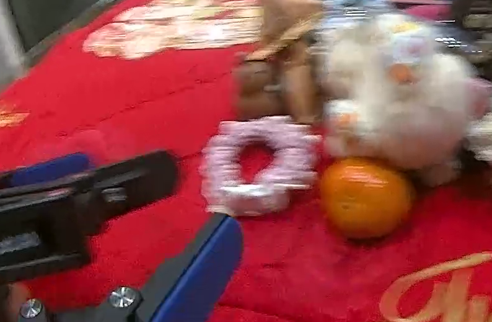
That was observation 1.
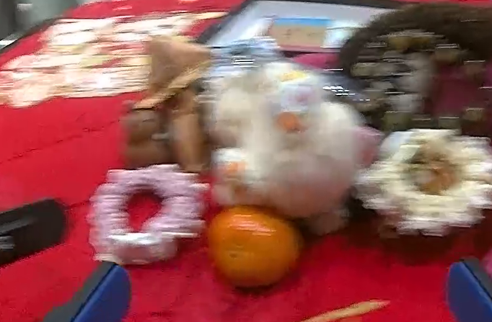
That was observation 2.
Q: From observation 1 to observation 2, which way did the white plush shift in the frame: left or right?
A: left
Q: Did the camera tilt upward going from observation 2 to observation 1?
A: no
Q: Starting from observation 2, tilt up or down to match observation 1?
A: down
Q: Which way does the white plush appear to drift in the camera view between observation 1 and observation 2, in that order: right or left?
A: left
